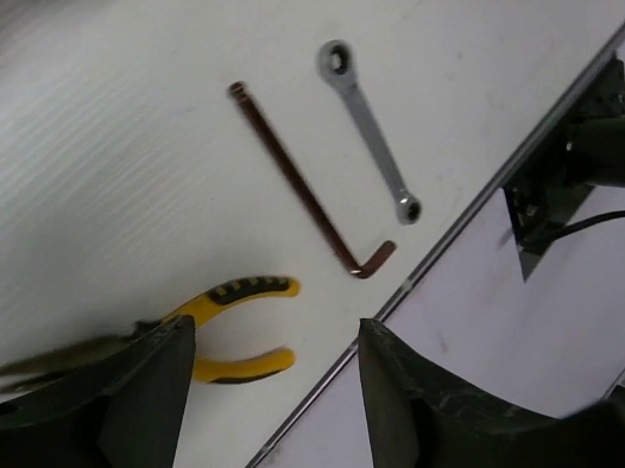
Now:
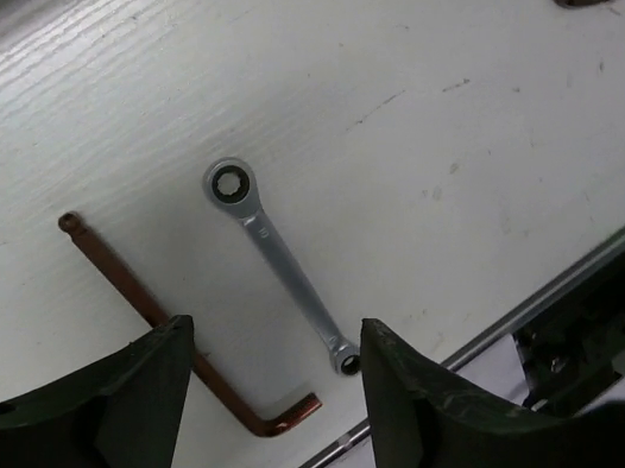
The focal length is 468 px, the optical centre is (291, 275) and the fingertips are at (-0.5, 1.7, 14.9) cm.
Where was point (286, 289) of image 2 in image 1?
[370, 152]
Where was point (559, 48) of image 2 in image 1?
out of view
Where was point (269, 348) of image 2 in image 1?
[360, 201]
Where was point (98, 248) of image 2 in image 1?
[253, 114]
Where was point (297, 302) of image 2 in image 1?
[377, 162]
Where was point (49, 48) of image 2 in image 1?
out of view
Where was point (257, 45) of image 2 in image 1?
out of view
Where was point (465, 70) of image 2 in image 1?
out of view
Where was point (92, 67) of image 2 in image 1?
out of view
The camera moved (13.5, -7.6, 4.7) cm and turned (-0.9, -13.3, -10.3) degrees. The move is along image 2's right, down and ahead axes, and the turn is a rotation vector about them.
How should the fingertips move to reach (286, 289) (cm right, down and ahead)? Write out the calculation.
Same point in image 1: (370, 152)
Lens distortion: small
Without the rotation = (370, 152) rotated by (0.9, 13.3, 10.3) degrees = (512, 162)
Shift in x = 512 − 286 = 226 px
Pixels from centre = 512 − 291 = 221 px
Depth = (focal length × move right − pixels from centre × move ahead) / shift = (468 × 13.5 − 221 × 4.7) / 226 = (6318 − 1038.7) / 226 = 5279.3 / 226 = 23.4 cm
Right of the camera = (x − centre x) × depth / focal length = (286 − 291) × 23.4 / 468 = -0.2 cm
Down from the camera = (y − centre y) × depth / focal length = (289 − 275) × 23.4 / 468 = 0.7 cm
From the fingertips = (right, down, depth) − fingertips = (-0.2, 0.7, 23.4) − (-0.5, 1.7, 14.9) = (0.3, -1.0, 8.5) cm
If I closed now, would that point be between the fingertips? no
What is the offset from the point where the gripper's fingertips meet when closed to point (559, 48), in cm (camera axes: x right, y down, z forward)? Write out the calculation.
Same point in image 1: out of view, so can't triangulate
Estimated depth ≈ 23.5 cm
Right of the camera ≈ 13.6 cm
Down from the camera ≈ -11.6 cm
From the fingertips = (right, down, depth) − fingertips = (13.6, -11.6, 23.5) − (-0.5, 1.7, 14.9) = (14.1, -13.3, 8.6) cm
If I closed now, would that point be between the fingertips? no
